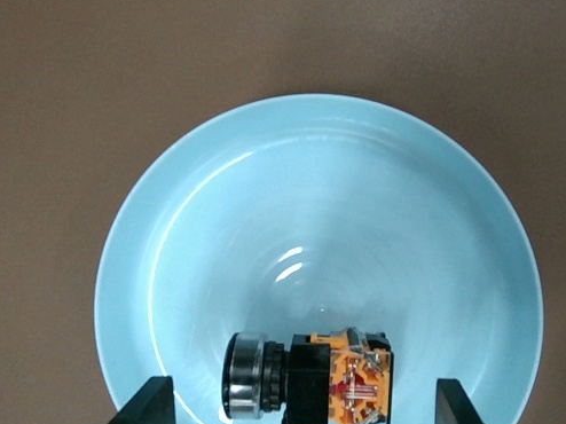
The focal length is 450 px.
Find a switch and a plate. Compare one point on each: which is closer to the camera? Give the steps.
Switch: at (317, 385), depth ≈ 17.1 cm
Plate: at (307, 207), depth ≈ 19.4 cm
Compare the depths: 17.1 < 19.4
Closer: switch
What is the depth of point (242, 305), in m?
0.198
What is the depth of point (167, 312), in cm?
19.8
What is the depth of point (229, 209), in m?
0.194
